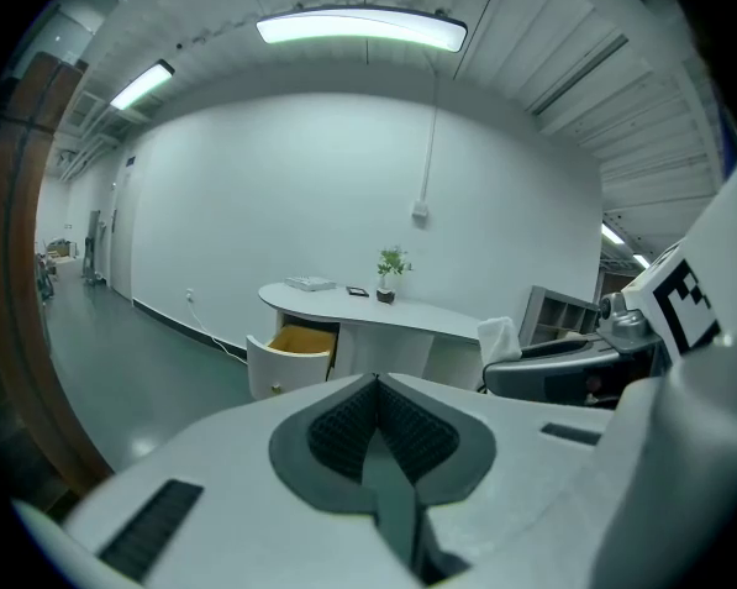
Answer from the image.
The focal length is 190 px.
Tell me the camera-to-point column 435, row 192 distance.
Close to 1080 millimetres.
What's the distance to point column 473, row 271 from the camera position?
Looks like 1160 millimetres.
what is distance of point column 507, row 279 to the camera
1164 millimetres or so.
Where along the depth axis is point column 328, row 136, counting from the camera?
Approximately 1026 millimetres.
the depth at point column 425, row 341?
It's roughly 945 millimetres from the lens.
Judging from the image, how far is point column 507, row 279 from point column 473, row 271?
roughly 306 millimetres
